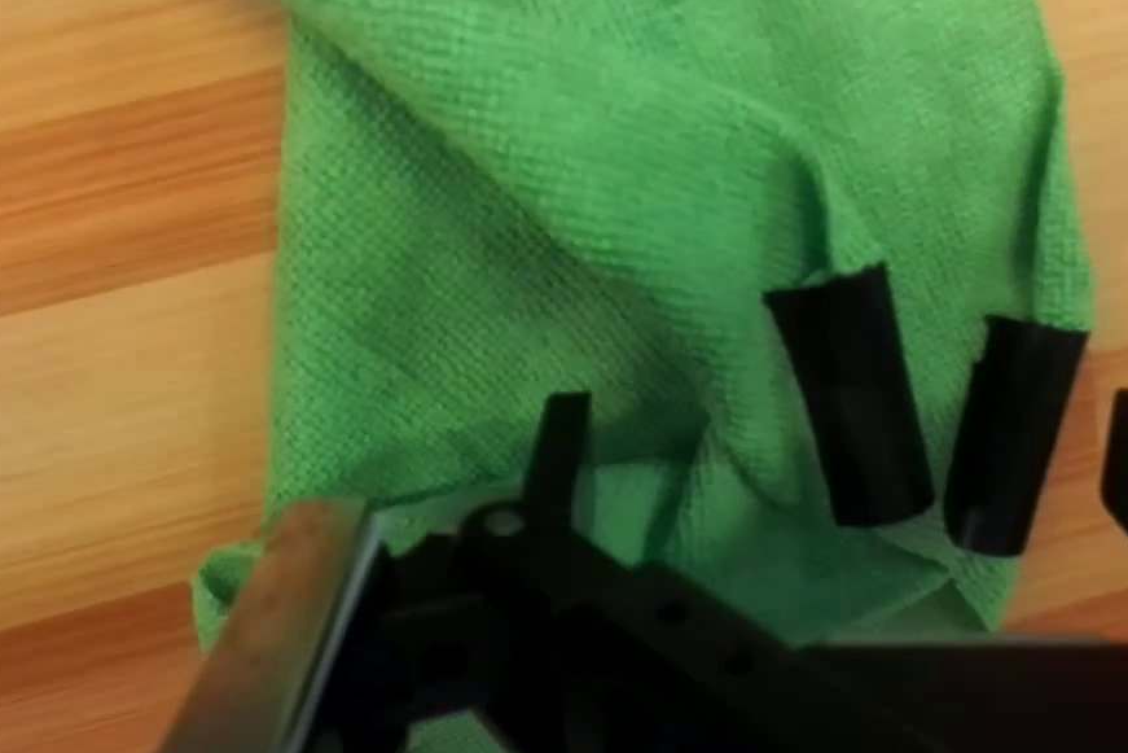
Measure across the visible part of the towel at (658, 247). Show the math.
Real size: about 14.9 cm
Edges: (279, 247), (1082, 247)
Size in the image = 1082 - 279 = 803 px
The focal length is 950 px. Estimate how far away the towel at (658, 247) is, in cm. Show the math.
Distance from the camera = focal length * real size / size in the image = 950 * 14.9 / 803 = 17.6 cm
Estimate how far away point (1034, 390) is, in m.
0.18
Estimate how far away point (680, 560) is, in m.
0.18
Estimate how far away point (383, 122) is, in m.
0.17
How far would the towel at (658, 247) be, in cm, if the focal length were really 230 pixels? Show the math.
Distance from the camera = focal length * real size / size in the image = 230 * 14.9 / 803 = 4.3 cm
